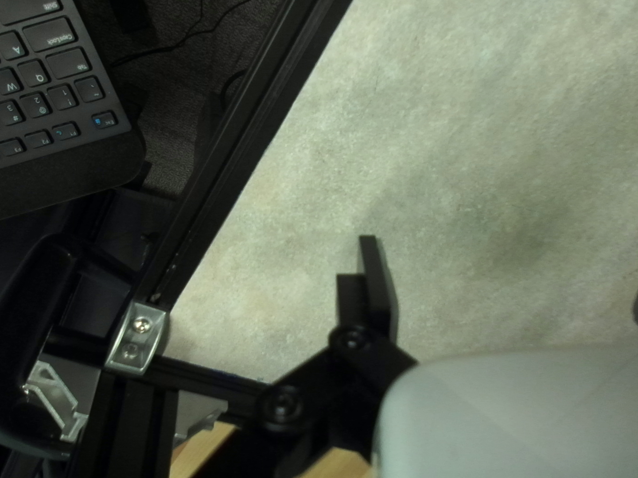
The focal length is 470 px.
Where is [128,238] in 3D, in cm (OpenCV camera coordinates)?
(-41.3, -0.1, 102.4)

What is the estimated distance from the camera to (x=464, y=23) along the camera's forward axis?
19.1 cm

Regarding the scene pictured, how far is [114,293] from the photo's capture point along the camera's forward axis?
363 mm

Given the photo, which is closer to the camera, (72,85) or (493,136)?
(493,136)

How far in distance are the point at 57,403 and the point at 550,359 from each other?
218 mm

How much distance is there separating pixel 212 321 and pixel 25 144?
206mm

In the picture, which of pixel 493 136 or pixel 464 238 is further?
pixel 464 238

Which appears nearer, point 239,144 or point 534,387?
point 534,387

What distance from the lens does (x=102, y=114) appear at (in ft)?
1.094

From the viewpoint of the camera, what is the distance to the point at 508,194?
241mm

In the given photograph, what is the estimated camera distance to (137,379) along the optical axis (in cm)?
23.7

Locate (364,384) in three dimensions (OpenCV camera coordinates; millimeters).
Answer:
(9, 30, 97)

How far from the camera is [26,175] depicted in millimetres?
355

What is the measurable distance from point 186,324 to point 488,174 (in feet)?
0.564

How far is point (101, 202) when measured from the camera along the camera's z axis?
3.402ft

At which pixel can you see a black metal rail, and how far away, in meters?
(236, 169), 0.207 meters

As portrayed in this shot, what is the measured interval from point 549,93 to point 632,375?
17.3 cm

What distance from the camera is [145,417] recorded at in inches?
8.84

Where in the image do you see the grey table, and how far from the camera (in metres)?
(470, 159), 0.226 metres
